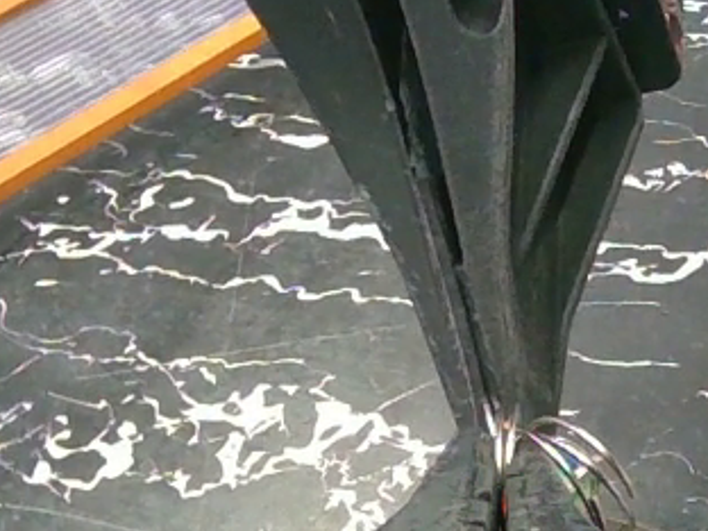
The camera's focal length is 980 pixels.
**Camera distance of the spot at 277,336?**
That's 15.6 inches.

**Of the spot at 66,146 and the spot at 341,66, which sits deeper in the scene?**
The spot at 66,146, I'd say.

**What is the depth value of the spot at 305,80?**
I'd estimate 6.4 inches.

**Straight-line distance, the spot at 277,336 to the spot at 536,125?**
9.3 inches

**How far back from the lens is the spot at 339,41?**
Estimated at 6.1 inches.

